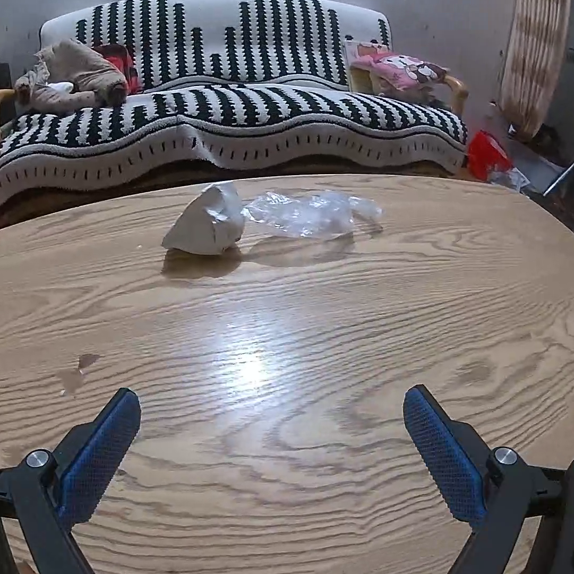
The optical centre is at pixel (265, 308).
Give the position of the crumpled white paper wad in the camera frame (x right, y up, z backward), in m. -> [-0.056, 0.071, -0.293]
